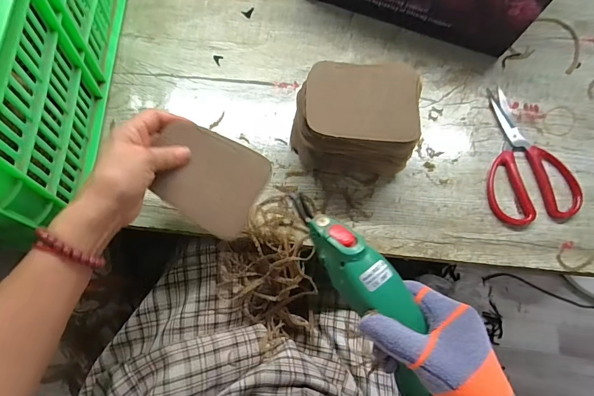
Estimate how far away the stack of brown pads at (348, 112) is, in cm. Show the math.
Opposite edges: (293, 120), (420, 120)
Physical size ≈ 15.0 cm
Apparent size = 420 - 293 = 127 px
Focal length ≈ 360 px
Depth = focal length · physical size / apparent size = 360 · 15.0 / 127 = 42.5 cm
